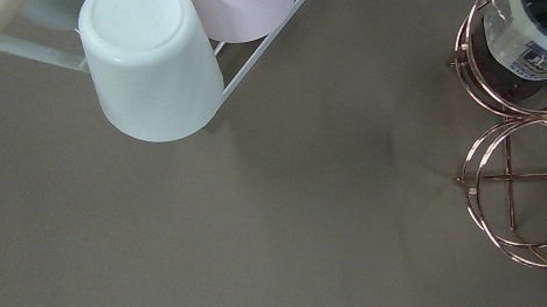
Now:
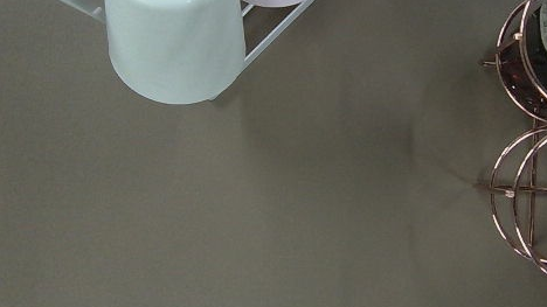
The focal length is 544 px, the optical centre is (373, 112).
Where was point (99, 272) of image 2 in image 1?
[121, 296]
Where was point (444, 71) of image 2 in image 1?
[414, 76]
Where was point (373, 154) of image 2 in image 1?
[357, 161]
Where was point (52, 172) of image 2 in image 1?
[66, 210]
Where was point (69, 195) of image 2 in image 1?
[85, 229]
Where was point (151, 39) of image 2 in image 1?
[132, 91]
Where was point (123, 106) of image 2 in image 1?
[123, 143]
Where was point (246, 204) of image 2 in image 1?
[245, 220]
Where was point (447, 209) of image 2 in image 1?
[430, 204]
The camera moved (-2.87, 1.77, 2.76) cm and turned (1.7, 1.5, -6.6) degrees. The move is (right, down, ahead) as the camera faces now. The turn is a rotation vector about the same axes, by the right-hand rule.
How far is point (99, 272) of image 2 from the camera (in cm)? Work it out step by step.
In image 1: (121, 296)
Lens distortion: small
Without the rotation = (121, 296) rotated by (-1.7, -1.5, 6.6) degrees = (80, 285)
Disparity in x = 80 - 99 = -19 px
Pixels from centre = 80 - 373 = -293 px
Depth = (focal length * move right - pixels from centre * move ahead) / disparity = (544 * (-2.87) - (-293) * 2.76) / (-19) = (-1561.28 - (-808.68)) / (-19) = -752.6 / (-19) = 39.6 cm
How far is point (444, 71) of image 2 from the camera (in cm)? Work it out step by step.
In image 1: (414, 76)
Lens distortion: small
Without the rotation = (414, 76) rotated by (-1.7, -1.5, 6.6) degrees = (403, 96)
Disparity in x = 403 - 444 = -41 px
Pixels from centre = 403 - 373 = 30 px
Depth = (focal length * move right - pixels from centre * move ahead) / disparity = (544 * (-2.87) - 30 * 2.76) / (-41) = (-1561.28 - 82.8) / (-41) = -1644.08 / (-41) = 40.1 cm
